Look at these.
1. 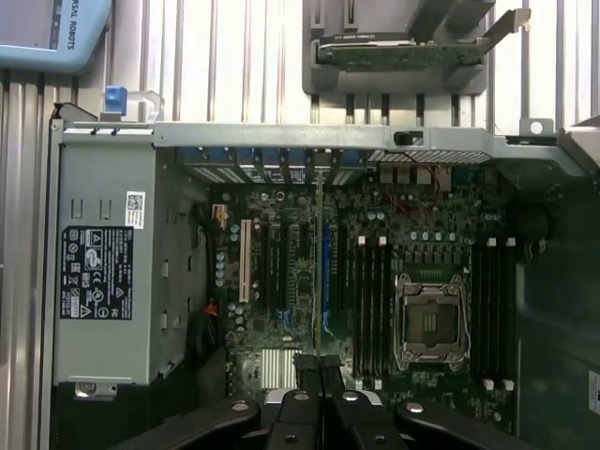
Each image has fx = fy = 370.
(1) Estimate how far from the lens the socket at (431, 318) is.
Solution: 39.1 centimeters.
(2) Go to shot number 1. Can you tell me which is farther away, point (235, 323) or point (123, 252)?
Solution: Point (235, 323).
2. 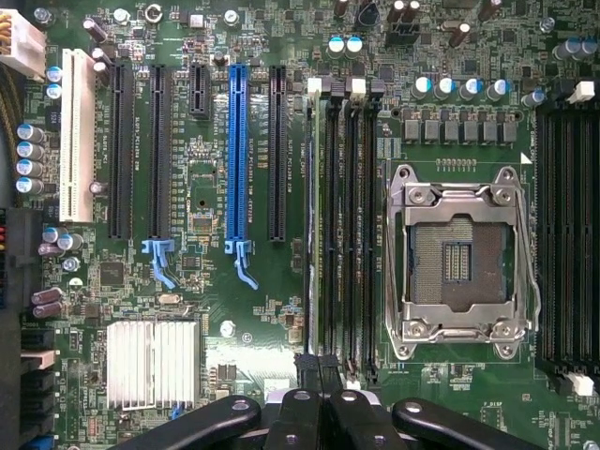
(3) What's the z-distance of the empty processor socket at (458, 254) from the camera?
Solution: 19.5 centimeters.
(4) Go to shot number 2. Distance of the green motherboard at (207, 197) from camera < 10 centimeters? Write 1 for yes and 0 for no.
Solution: 0
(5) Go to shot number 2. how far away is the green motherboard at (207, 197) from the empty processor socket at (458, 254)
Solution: 13.6 centimeters.
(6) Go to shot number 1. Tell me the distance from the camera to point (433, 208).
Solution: 38.6 centimeters.
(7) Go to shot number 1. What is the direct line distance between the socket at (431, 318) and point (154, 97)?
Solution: 33.8 centimeters.
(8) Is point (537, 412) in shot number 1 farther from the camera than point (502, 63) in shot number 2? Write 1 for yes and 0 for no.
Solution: 1
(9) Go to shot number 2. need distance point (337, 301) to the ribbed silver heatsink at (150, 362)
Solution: 10.0 centimeters.
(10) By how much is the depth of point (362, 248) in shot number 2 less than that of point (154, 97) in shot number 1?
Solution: 9.1 centimeters.
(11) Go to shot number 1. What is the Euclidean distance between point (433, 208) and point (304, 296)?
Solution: 16.5 centimeters.
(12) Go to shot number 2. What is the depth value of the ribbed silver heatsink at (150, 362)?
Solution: 18.5 centimeters.
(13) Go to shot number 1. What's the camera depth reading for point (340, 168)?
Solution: 29.2 centimeters.
